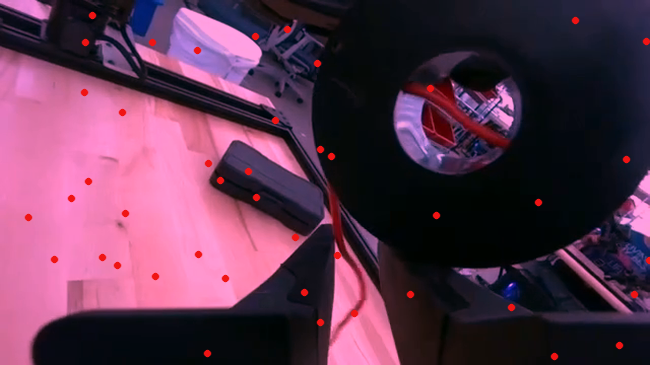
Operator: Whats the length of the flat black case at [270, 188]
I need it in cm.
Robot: Judging from the image, the flat black case at [270, 188] is about 15.4 centimetres long.
